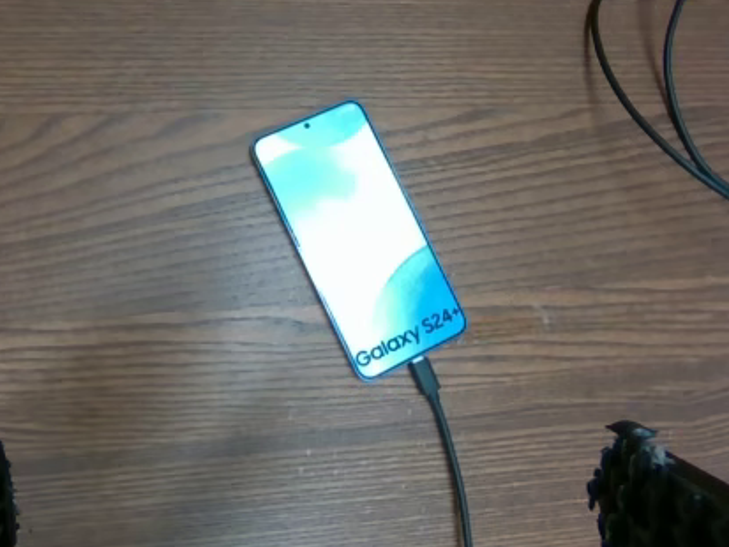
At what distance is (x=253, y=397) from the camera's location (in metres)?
0.33

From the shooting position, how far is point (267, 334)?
332 mm

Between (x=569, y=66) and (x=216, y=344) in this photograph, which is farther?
(x=569, y=66)

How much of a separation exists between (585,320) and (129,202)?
294 millimetres

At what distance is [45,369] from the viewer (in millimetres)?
296

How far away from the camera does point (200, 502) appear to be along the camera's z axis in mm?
311

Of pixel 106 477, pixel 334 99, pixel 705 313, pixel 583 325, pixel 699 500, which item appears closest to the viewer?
pixel 699 500

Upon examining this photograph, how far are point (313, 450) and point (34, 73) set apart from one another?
0.28 meters

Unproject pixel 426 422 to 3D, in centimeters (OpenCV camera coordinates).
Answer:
(3.6, 8.9, 35.2)

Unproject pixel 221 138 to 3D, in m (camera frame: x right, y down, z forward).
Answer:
(-0.087, -0.082, 0.338)

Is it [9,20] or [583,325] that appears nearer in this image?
[9,20]

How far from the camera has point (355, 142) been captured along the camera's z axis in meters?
0.35

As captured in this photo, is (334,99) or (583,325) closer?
(334,99)

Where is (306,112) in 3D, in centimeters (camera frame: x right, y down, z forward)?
(-3.7, -10.0, 35.4)

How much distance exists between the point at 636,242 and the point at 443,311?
0.15 m

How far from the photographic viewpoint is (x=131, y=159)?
322mm

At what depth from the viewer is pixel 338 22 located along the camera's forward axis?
0.37m

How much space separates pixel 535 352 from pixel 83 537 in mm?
286

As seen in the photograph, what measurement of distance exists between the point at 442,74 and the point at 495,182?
0.257ft

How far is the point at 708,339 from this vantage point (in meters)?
0.41

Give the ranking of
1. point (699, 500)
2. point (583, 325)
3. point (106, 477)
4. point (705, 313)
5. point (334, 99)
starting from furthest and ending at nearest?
1. point (705, 313)
2. point (583, 325)
3. point (334, 99)
4. point (106, 477)
5. point (699, 500)

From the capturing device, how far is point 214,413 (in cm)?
31.8

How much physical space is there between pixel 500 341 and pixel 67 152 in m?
0.28
